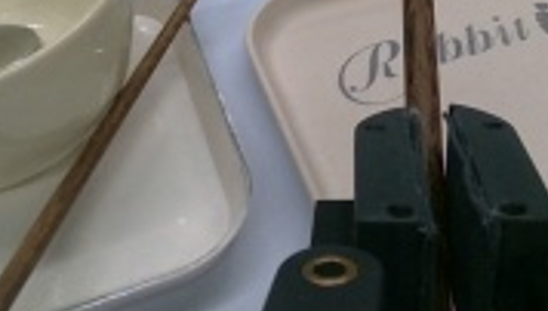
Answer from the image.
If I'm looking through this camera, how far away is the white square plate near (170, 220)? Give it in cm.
22.4 cm

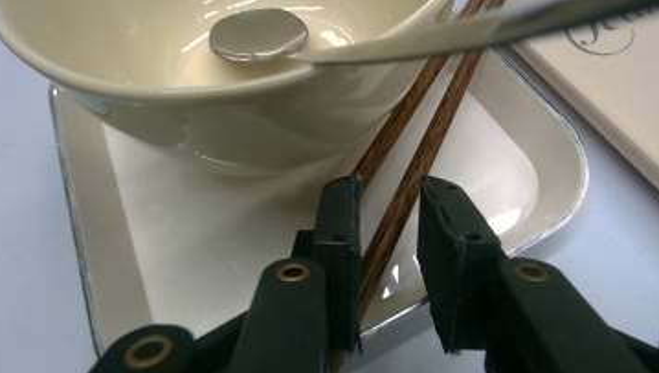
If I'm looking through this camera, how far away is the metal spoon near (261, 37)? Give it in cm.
14.7 cm

